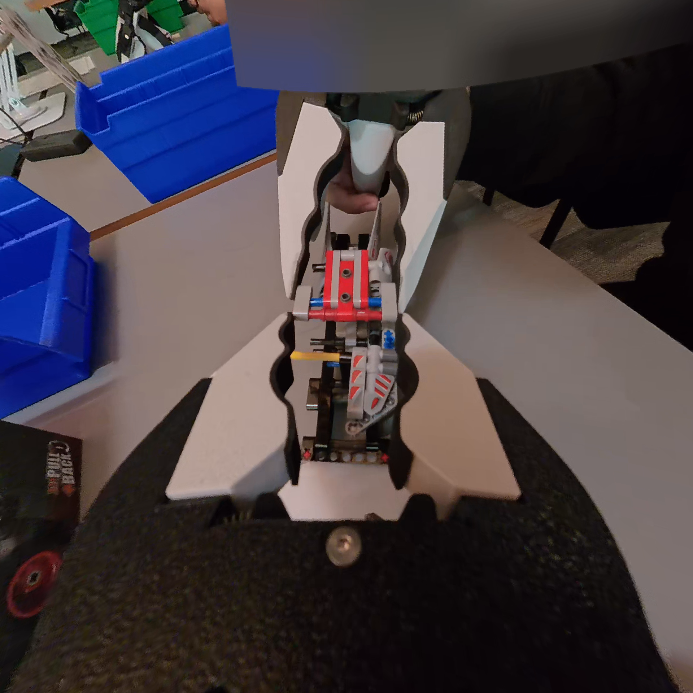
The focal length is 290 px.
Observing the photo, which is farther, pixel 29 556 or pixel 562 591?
pixel 29 556

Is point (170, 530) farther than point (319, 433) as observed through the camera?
No

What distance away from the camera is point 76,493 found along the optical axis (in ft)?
0.711

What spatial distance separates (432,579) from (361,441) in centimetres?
13.5

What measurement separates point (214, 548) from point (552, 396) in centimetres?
22.0

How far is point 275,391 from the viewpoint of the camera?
88 millimetres

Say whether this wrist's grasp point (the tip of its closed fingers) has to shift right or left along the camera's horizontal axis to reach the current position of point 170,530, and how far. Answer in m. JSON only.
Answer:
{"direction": "left", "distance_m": 0.034}

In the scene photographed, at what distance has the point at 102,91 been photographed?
44.4 centimetres

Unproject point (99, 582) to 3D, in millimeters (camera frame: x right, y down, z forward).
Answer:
(-42, 40, 49)

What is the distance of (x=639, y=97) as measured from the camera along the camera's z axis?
0.727 ft

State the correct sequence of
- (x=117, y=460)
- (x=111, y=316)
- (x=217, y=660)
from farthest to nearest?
(x=111, y=316) > (x=117, y=460) > (x=217, y=660)

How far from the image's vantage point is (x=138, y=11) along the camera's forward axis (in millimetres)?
660

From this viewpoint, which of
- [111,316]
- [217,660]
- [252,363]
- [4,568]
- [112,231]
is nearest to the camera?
[217,660]

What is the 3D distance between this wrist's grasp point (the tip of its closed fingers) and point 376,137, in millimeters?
116

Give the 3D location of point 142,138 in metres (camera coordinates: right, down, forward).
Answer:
(-0.249, -0.254, 0.355)

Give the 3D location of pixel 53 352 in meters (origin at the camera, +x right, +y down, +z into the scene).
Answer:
(-0.234, 0.004, 0.232)

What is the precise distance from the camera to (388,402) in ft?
0.493

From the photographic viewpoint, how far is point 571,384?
0.200 m

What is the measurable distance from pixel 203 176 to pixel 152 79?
0.657 feet

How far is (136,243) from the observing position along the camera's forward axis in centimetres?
37.5

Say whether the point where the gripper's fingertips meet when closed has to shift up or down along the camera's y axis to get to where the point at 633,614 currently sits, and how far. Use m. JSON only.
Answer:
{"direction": "down", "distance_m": 0.056}

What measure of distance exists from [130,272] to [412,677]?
428mm

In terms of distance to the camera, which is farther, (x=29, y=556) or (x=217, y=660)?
(x=29, y=556)

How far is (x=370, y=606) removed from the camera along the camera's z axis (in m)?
0.043

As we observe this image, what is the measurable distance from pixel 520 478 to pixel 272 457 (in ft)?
0.186

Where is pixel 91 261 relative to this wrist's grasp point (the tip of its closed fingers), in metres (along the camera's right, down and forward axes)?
(-0.318, -0.092, 0.210)

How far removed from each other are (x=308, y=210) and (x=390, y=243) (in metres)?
0.166
